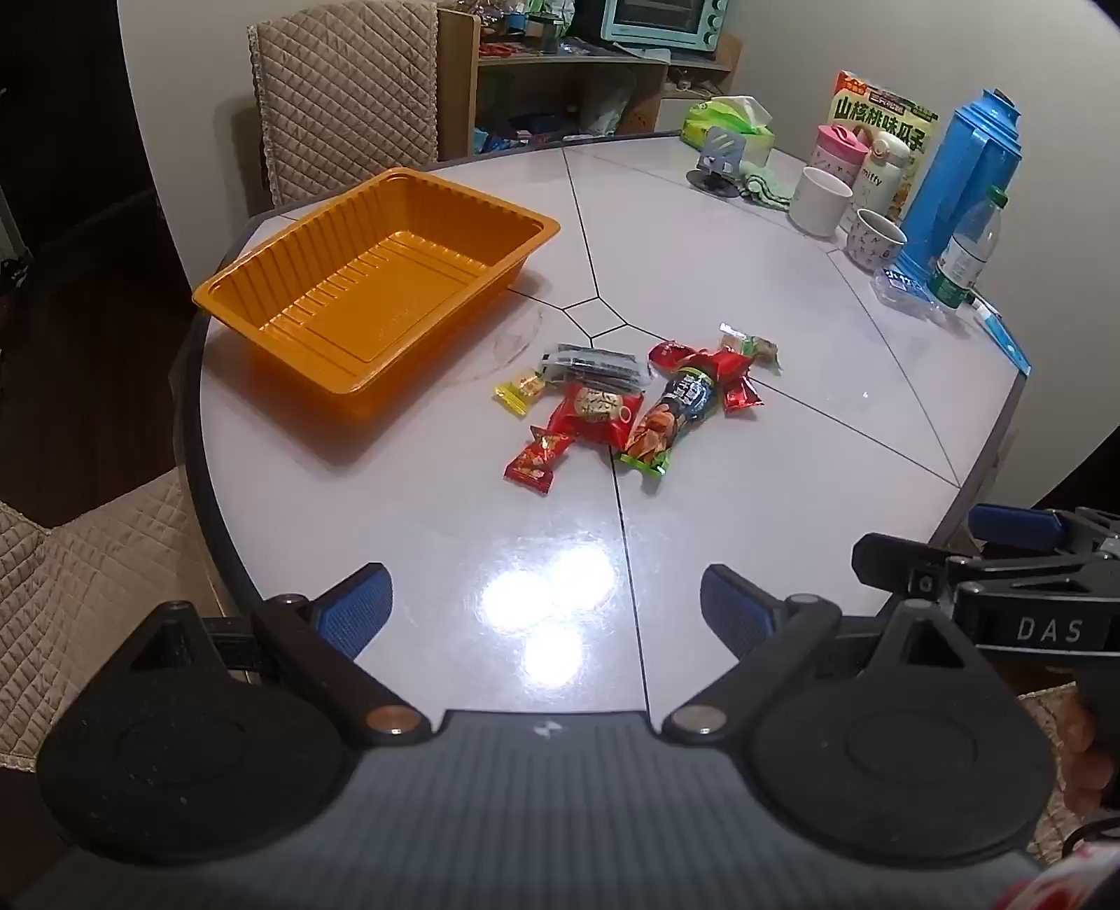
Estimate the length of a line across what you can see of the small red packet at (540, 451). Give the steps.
Actual size: about 4.4 cm
Opposite edges: (524, 486), (551, 431)
Size in pixels = sqrt((551 - 524)^2 + (486 - 431)^2) = 61 px
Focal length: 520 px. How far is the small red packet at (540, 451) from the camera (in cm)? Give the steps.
Distance from the camera = focal length * actual size / size in pixels = 520 * 4.4 / 61 = 37.5 cm
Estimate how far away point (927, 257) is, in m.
0.614
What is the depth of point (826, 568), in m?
0.357
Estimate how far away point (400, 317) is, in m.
0.456
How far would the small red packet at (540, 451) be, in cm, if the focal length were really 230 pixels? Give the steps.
Distance from the camera = focal length * actual size / size in pixels = 230 * 4.4 / 61 = 16.6 cm
